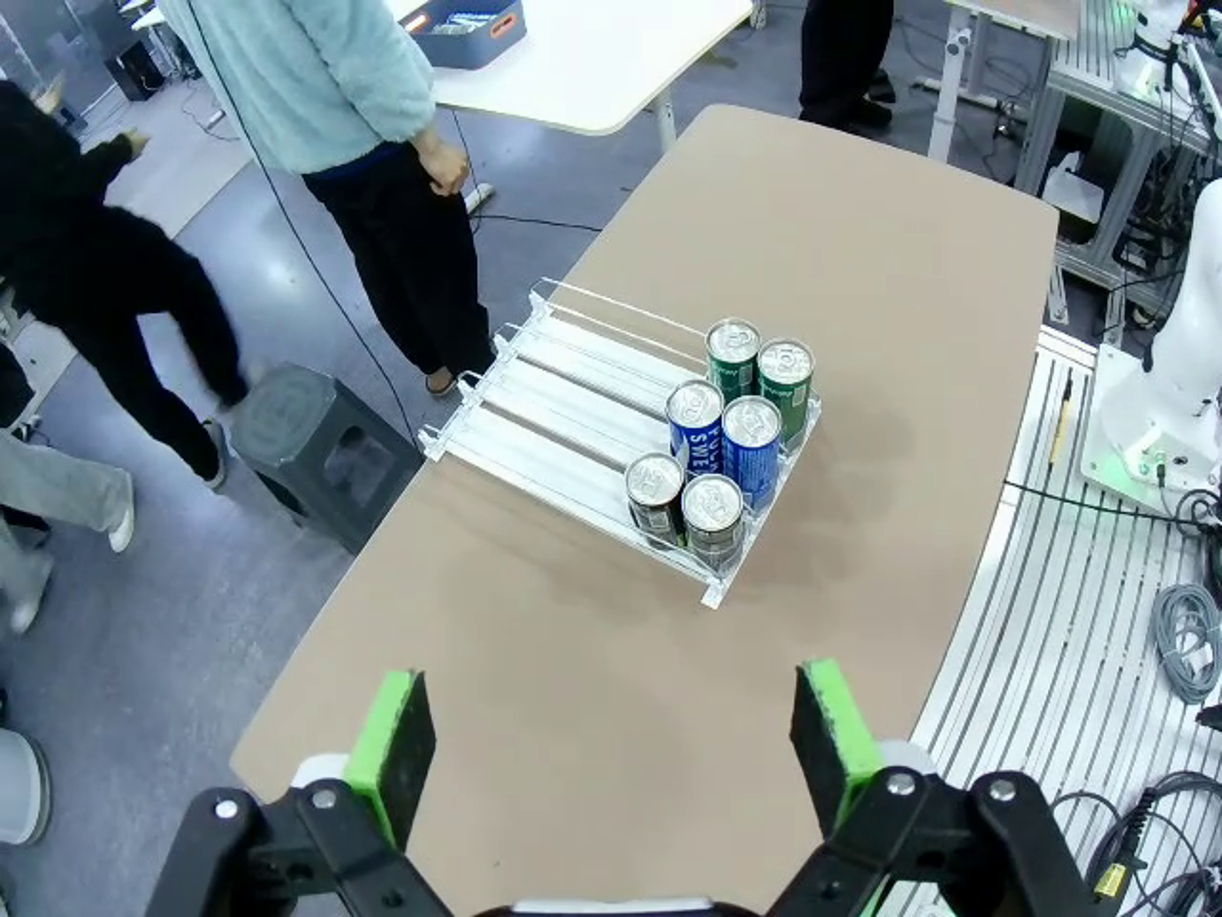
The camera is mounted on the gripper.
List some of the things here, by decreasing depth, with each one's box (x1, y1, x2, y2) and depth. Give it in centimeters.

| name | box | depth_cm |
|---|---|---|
| gray plastic stool | [231, 365, 424, 554] | 145.8 |
| gray plastic bin | [403, 0, 527, 69] | 120.9 |
| white table | [435, 0, 752, 149] | 117.2 |
| white wire rack | [418, 279, 821, 608] | 78.8 |
| green soda can | [706, 317, 762, 403] | 62.3 |
| green soda can | [758, 338, 813, 447] | 60.2 |
| blue soda can | [666, 380, 724, 476] | 59.6 |
| blue soda can | [724, 395, 783, 512] | 57.6 |

